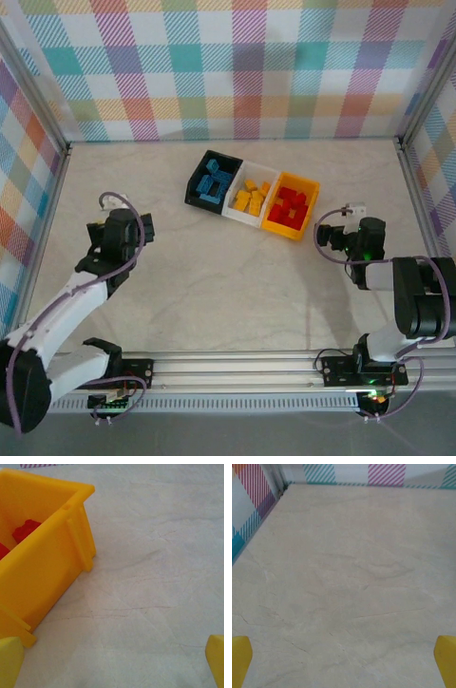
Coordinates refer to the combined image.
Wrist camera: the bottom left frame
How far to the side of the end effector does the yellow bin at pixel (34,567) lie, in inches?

2.2 in to the left or so.

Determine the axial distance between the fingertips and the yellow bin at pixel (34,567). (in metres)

About 0.052 m along the axis.

